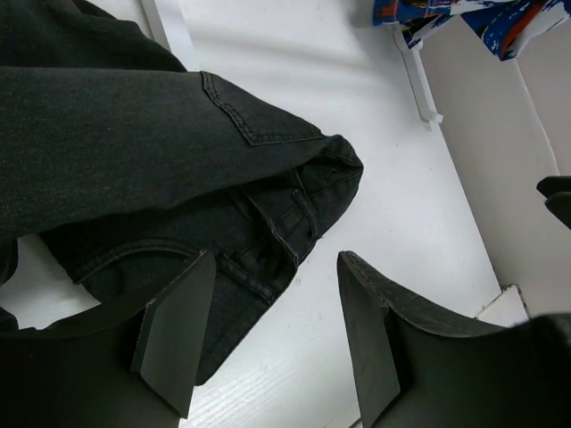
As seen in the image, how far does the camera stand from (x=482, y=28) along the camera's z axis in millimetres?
532

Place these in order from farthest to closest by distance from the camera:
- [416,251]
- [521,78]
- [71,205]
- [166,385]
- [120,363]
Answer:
[521,78] > [416,251] > [71,205] > [166,385] > [120,363]

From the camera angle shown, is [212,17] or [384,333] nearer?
[384,333]

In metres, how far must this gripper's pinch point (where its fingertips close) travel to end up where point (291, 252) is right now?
0.147

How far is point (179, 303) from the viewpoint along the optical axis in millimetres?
102

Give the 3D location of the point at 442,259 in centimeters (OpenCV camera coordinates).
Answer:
(25.1, 6.6, 56.3)

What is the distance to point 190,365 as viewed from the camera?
0.371 feet

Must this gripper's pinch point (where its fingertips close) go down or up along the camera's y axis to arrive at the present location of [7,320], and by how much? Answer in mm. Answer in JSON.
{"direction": "down", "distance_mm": 42}

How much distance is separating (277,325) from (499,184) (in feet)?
1.892

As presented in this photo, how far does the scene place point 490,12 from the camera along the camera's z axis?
1.687 ft

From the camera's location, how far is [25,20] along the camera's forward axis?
0.246m

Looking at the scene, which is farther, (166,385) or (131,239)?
(131,239)

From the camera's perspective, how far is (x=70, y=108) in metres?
0.208

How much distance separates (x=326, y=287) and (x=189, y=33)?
0.317 metres

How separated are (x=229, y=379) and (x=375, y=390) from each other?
241 mm

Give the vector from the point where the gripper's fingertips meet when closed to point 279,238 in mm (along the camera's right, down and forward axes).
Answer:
(-1, 0, 148)

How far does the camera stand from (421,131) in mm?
645

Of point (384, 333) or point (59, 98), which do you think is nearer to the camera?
point (384, 333)

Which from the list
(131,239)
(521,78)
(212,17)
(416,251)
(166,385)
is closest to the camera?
(166,385)

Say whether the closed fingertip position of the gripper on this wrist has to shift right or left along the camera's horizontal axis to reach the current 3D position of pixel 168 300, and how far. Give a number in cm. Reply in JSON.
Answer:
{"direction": "left", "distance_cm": 2.6}

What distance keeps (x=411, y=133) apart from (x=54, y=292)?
0.576 meters

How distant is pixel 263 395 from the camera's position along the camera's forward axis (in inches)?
12.28

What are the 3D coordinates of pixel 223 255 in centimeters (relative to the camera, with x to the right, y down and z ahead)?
(-5.4, 3.0, 29.4)

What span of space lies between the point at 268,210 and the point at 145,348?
258mm

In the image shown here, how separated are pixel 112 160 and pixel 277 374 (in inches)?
9.23

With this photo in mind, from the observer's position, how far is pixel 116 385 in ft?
0.218

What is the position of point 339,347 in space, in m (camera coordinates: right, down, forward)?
(0.056, 0.140, 0.381)
